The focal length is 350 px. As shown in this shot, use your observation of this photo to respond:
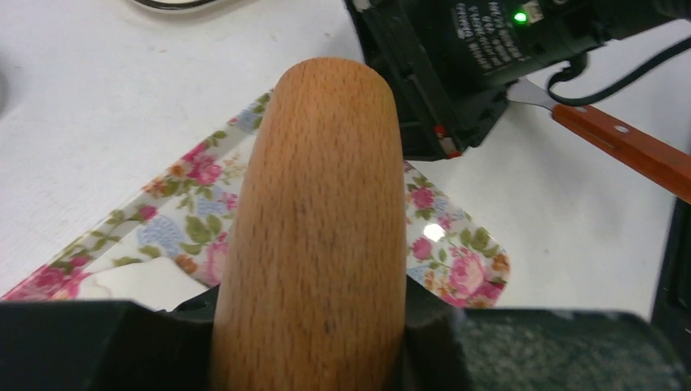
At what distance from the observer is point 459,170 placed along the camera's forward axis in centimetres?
28.0

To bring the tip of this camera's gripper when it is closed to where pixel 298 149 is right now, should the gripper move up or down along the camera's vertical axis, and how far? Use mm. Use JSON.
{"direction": "up", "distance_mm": 27}

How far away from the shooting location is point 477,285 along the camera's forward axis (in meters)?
0.250

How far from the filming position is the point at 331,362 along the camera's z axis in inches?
2.05

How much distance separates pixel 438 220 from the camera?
0.261 metres

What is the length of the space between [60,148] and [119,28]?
0.345 feet

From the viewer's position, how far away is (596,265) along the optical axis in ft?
0.905

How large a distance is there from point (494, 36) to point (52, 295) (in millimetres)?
264

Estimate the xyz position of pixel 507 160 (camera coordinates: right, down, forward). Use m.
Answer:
(0.137, -0.033, 0.293)

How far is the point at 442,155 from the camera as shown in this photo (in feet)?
0.615

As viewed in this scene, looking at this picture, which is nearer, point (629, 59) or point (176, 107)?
point (176, 107)

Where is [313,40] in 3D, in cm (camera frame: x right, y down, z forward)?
(-2.5, -13.4, 29.6)

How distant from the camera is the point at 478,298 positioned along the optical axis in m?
0.247

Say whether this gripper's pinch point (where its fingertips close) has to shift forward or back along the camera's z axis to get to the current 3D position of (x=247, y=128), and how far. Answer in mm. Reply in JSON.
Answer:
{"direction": "forward", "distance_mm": 107}

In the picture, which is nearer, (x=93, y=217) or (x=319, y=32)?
(x=93, y=217)

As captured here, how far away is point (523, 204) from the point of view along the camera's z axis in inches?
11.08

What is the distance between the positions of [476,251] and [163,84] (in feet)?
0.855

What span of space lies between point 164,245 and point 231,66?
145 mm

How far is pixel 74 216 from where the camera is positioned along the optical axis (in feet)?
0.708

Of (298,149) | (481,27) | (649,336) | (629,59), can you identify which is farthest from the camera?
(629,59)

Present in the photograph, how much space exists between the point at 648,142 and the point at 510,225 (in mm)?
100

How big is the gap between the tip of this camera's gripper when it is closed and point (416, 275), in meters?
0.116

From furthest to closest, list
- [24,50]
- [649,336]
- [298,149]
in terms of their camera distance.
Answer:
1. [24,50]
2. [298,149]
3. [649,336]

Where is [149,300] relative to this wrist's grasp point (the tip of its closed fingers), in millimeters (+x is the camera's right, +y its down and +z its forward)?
(-110, 43, 59)

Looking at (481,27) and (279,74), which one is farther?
(279,74)

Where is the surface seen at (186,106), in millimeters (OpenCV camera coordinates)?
(-114, -68, 254)

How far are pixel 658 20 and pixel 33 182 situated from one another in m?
0.320
